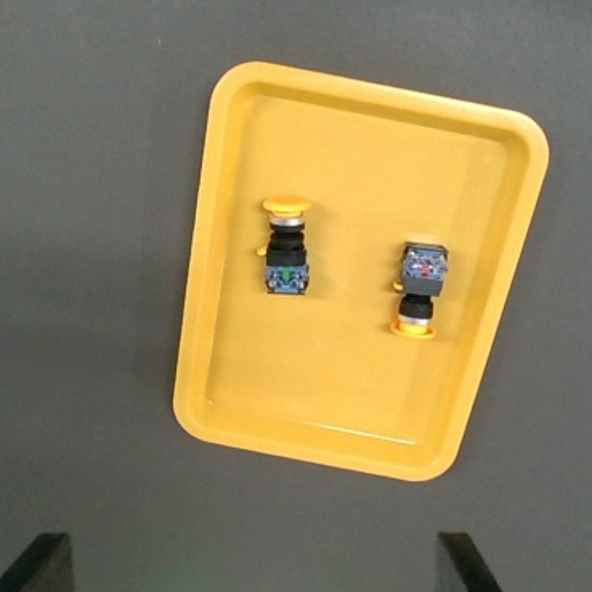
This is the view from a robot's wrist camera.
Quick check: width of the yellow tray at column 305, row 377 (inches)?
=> Somewhere near 10.4 in.
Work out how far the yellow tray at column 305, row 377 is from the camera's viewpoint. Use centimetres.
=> 58.4 cm from the camera.
